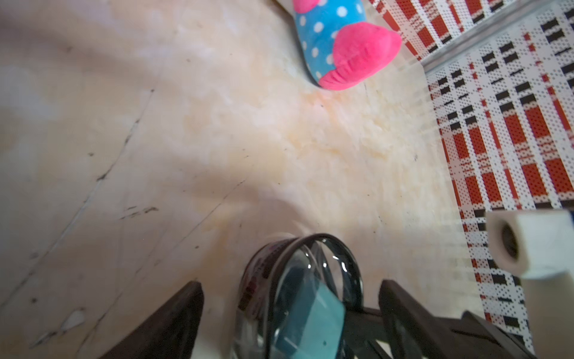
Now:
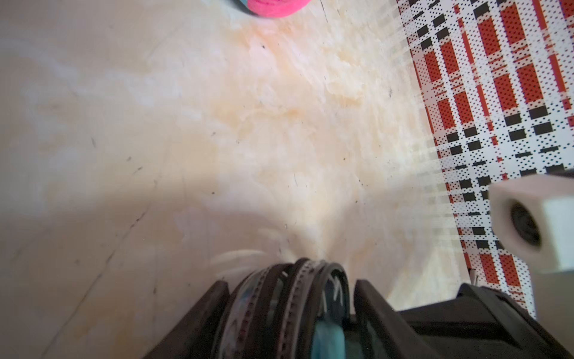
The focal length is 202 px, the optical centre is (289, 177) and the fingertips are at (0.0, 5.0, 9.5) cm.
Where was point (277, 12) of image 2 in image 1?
[335, 87]
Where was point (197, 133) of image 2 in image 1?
[277, 146]
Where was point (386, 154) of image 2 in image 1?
[406, 205]
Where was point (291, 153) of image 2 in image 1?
[329, 176]
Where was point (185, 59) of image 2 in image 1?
[278, 105]
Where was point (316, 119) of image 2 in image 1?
[350, 160]
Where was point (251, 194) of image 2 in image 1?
[300, 193]
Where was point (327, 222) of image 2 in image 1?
[348, 236]
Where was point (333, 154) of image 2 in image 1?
[360, 188]
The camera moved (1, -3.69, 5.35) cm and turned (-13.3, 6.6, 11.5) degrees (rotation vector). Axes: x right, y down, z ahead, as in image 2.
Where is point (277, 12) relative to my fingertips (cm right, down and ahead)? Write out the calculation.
In image 1: (335, 87)
Lens distortion: small, but non-square pixels can throw off triangulation
Depth by eye: about 13.5 cm
Right of the camera: about -0.9 cm
Down from the camera: about -10.3 cm
Offset = (right, down, depth) - fingertips = (-0.9, -10.3, 13.5) - (0.0, 5.0, 9.5) = (-0.9, -15.3, 4.0) cm
Would the fingertips close on that exact spot? no
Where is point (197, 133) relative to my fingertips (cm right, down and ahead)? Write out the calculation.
In image 1: (277, 146)
Lens distortion: small
Corrected for the turn = (277, 146) rotated by (13.3, -6.6, -11.5) degrees = (240, 100)
Disparity in x = 240 - 197 = 43 px
Pixels from centre = 240 - 289 = -49 px
Depth = (focal length * move right - pixels from centre * move ahead) / disparity = (202 * 1 - (-49) * 5.35) / 43 = (202 - (-262.15)) / 43 = 464.15 / 43 = 10.8 cm
Right of the camera: about -5.0 cm
Down from the camera: about -2.2 cm
Offset = (right, down, depth) - fingertips = (-5.0, -2.2, 10.8) - (0.0, 5.0, 9.5) = (-5.0, -7.2, 1.3) cm
Would the fingertips close on that exact spot? no
